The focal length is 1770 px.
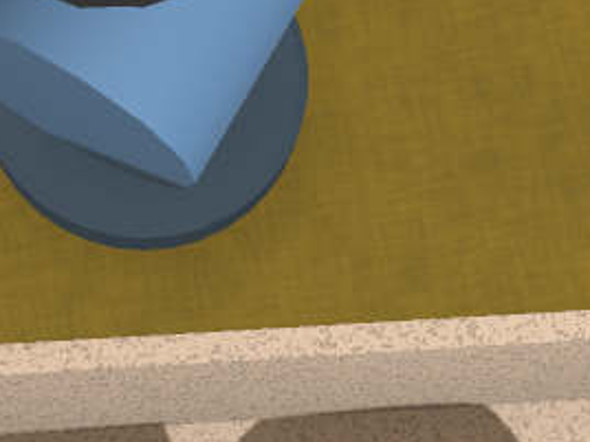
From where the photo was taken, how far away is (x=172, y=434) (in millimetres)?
713

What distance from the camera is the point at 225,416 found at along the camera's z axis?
69.1 cm

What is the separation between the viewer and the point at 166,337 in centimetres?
50.2

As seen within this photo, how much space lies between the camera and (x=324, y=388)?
60.3 cm

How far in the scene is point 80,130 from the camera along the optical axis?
1.938 feet

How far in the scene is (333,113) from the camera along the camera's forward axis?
74.8cm
